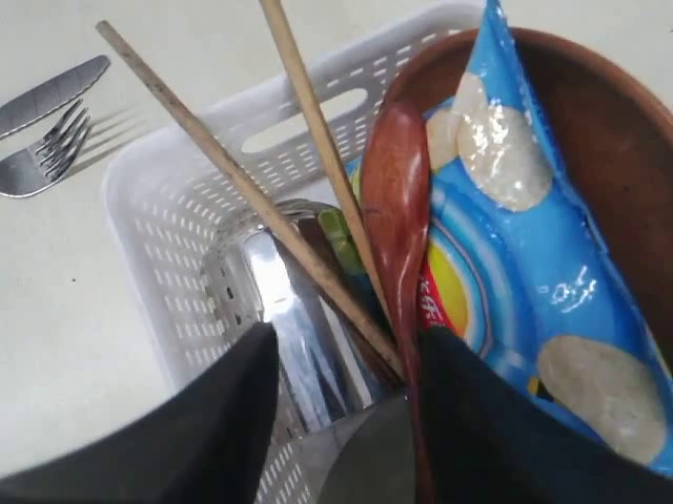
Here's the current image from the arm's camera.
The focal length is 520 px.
Can you tell how much farther the camera is from the basket at pixel x=159, y=221 than from the spoon at pixel x=398, y=189? Reply in plain English. The basket at pixel x=159, y=221 is farther from the camera than the spoon at pixel x=398, y=189 by 4.0cm.
What's the spatial distance between the spoon at pixel x=398, y=189 and the surface at x=556, y=66? Reply in plain English. The spoon at pixel x=398, y=189 and the surface at x=556, y=66 are 5.3cm apart.
depth of the surface at x=297, y=231
Reply in plain English. The camera is separated from the surface at x=297, y=231 by 18.0cm.
depth from camera for the surface at x=304, y=217
Reply in plain English. The camera sees the surface at x=304, y=217 at a depth of 19.9cm.
